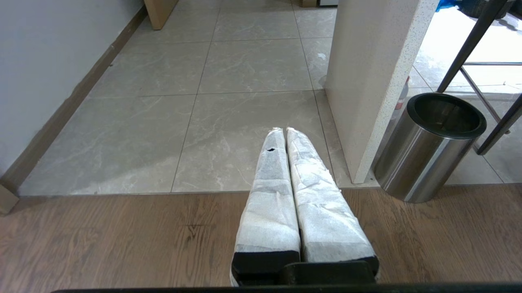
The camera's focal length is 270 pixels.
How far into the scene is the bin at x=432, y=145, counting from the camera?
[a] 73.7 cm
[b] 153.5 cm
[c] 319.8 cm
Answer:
a
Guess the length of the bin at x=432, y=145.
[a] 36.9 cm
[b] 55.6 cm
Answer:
a
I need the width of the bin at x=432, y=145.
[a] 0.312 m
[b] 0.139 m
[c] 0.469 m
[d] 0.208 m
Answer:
d
